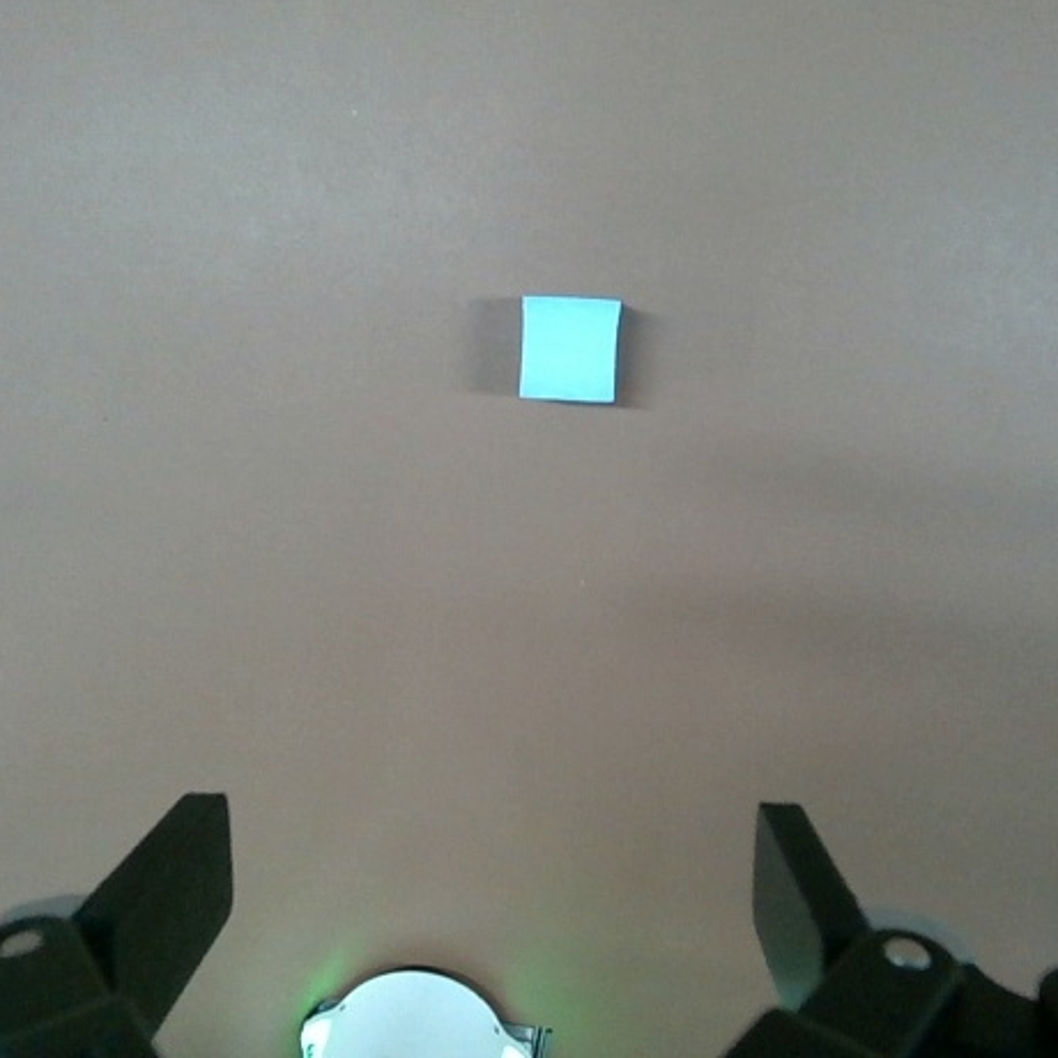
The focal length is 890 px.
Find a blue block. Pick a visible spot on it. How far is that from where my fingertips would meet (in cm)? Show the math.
Where the fingertips would meet: pixel (494, 853), depth ≈ 16.4 cm
Blue block: pixel (571, 334), depth ≈ 54.3 cm
Forward = object depth − fingertip depth = 54.3 − 16.4 = 37.9 cm
Right of the fingertips ≈ 2.3 cm
Down from the fingertips ≈ -17.3 cm
Total distance = √(forward² + right² + down²) = √(37.9² + 2.3² + (-17.3)²) = 41.7 cm
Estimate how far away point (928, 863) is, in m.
0.678
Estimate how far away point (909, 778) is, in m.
0.664
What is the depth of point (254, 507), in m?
0.634
